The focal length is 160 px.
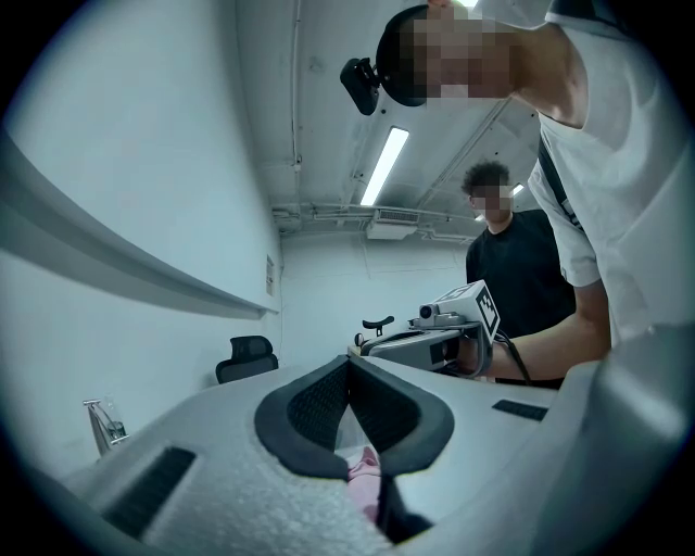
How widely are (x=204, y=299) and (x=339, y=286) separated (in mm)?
2138

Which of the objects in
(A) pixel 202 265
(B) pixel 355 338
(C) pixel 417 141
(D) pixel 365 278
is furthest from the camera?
(D) pixel 365 278

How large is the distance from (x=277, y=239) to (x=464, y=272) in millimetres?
4129

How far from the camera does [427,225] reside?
120.92 inches

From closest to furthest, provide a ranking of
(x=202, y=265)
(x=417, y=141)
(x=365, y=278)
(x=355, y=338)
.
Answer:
1. (x=202, y=265)
2. (x=417, y=141)
3. (x=355, y=338)
4. (x=365, y=278)

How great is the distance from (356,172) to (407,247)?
1.900 m

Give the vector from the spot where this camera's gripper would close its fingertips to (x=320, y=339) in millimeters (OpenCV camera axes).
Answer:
(-393, 942, 2450)

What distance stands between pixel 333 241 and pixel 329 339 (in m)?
1.764

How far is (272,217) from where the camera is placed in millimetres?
2277

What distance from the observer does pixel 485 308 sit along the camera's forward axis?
159 millimetres

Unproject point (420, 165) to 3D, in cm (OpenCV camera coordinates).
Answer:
(112.6, -166.9, 203.3)

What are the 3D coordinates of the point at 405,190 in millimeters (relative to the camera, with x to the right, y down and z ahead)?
(1039, -1497, 2522)

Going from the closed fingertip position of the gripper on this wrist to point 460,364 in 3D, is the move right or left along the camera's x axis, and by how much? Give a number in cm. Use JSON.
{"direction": "right", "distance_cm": 12.3}

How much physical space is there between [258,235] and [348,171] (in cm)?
146.4

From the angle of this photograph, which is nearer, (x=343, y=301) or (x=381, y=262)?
(x=343, y=301)

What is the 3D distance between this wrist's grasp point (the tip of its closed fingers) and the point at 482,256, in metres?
0.848

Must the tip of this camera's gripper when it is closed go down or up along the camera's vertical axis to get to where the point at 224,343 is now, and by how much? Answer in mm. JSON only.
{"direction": "down", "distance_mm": 453}

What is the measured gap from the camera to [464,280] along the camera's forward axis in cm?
339.7

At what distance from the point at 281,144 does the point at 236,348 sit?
1.964 meters

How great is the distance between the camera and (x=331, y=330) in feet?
8.637

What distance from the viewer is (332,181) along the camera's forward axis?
7.208 feet

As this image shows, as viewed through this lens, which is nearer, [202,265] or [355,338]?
[202,265]

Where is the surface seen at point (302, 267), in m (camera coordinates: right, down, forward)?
(-0.741, -0.183, 2.831)

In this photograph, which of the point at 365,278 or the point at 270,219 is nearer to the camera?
the point at 270,219

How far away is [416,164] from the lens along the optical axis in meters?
2.018

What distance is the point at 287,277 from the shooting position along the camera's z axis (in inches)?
107.68

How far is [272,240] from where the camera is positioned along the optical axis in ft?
7.422
